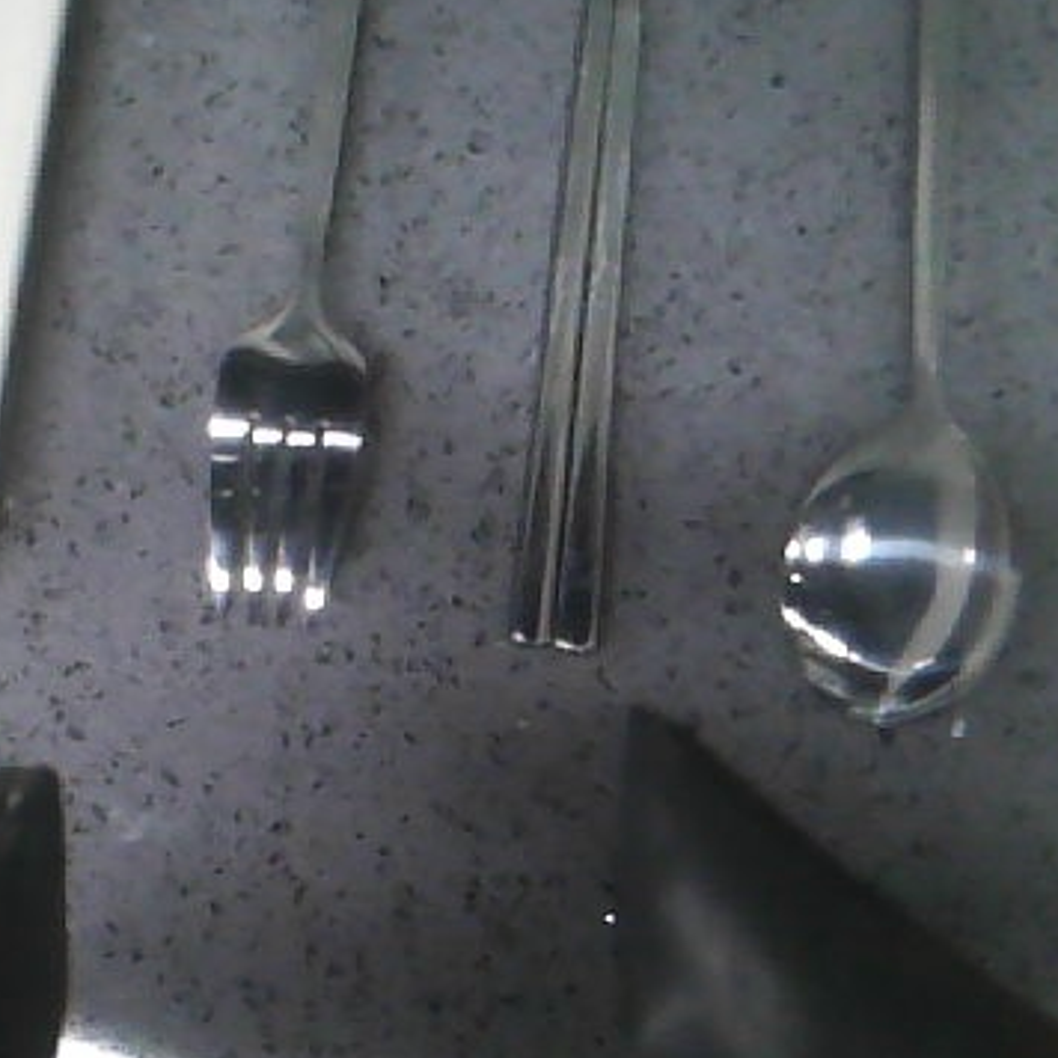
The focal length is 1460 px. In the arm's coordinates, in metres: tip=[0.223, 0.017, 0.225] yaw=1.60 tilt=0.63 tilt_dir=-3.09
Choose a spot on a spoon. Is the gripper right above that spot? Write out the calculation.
Spoon: at (899, 557)
Where the gripper would land: (372, 869)
Error right in the picture ≈ 0.087 m
Error up in the picture ≈ 0.046 m
Picture right, in the arm's axes = (cos(yaw), sin(yaw)) = (cos(1.60), sin(1.60)) = (-0.029, 1.000)
Picture up, in the arm's axes = (-sin(yaw), cos(yaw)) = (-1.000, -0.029)
Move = error right · picture right + error up · picture up = 0.087 · (-0.029, 1.000) + 0.046 · (-1.000, -0.029) = (-0.049, 0.086) m
Target = tip + move = (0.223, 0.017) + (-0.049, 0.086) = (0.174, 0.103) m
Length of the move = √((-0.049)² + 0.086²) = 0.099 m
Lined up (within 0.02 m)? 0.099 ≥ 0.02, so no
